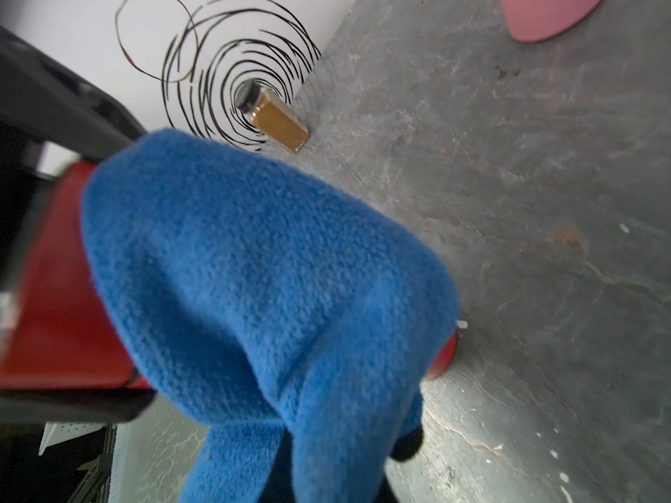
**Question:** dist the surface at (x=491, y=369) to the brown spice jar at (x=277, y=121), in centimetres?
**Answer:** I get 37.5 cm.

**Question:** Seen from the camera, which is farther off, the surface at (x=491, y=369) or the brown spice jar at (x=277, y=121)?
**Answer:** Farther: the brown spice jar at (x=277, y=121)

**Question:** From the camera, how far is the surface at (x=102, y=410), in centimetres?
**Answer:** The camera is 8.3 cm from the surface at (x=102, y=410).

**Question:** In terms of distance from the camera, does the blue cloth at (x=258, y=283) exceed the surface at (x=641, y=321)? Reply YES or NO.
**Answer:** NO

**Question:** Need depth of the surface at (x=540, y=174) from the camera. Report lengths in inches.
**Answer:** About 8.1 in from the camera.

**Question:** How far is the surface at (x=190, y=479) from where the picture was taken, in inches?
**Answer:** About 3.9 in.

